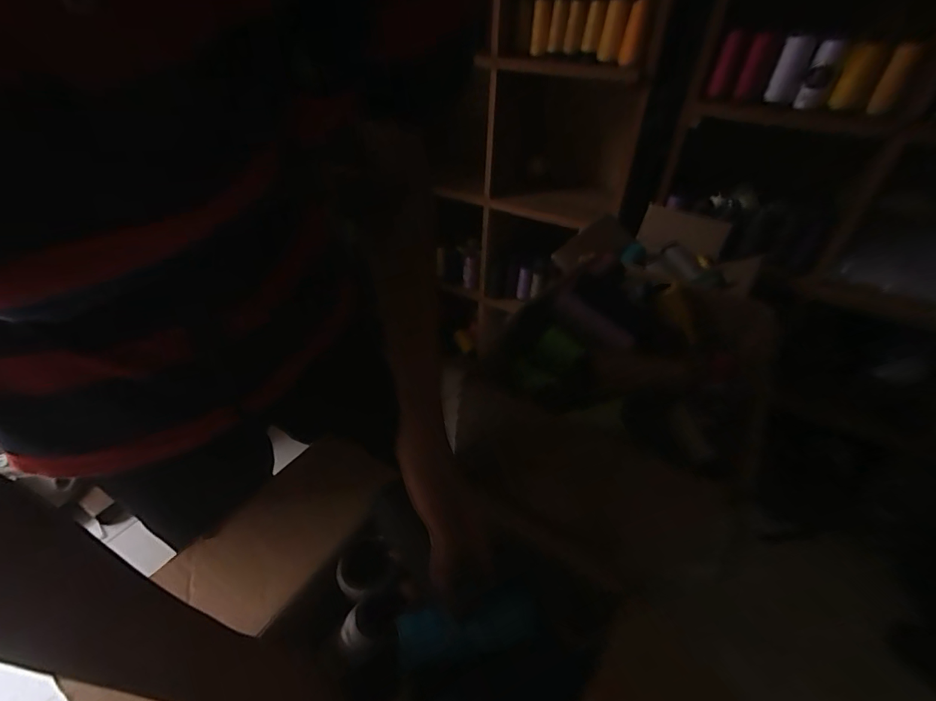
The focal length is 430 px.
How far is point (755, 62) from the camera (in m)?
0.727
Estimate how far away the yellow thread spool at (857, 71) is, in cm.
67.4
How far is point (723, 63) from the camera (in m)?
0.756
